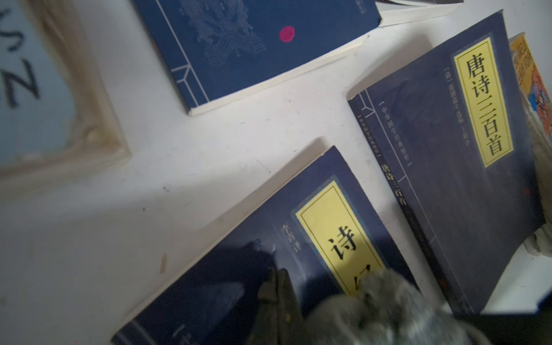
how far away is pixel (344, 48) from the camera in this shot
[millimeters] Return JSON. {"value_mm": 126}
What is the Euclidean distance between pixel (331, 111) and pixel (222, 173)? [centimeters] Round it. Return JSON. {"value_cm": 8}
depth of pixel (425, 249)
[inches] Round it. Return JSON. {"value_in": 6}
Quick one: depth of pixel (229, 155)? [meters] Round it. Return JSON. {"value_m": 0.10}
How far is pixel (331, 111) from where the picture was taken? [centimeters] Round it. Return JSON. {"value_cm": 13}
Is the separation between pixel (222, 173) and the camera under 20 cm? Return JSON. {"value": true}
